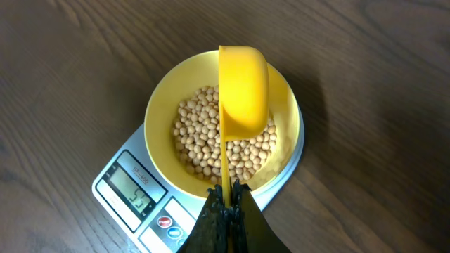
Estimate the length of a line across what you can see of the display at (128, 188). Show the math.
Physical size: about 5.0 cm
Edge pixels: (114, 173), (145, 207)
Size in pixels = sqrt((145 - 114)^2 + (207 - 173)^2) = 46 px
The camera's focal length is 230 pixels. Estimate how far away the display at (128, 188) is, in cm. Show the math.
Depth = focal length * physical size / size in pixels = 230 * 5.0 / 46 = 25.0 cm
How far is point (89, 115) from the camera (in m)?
0.286
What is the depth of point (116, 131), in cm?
27.5
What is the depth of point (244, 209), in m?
0.072
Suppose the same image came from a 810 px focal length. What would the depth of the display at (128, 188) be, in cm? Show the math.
Depth = focal length * physical size / size in pixels = 810 * 5.0 / 46 = 88.0 cm
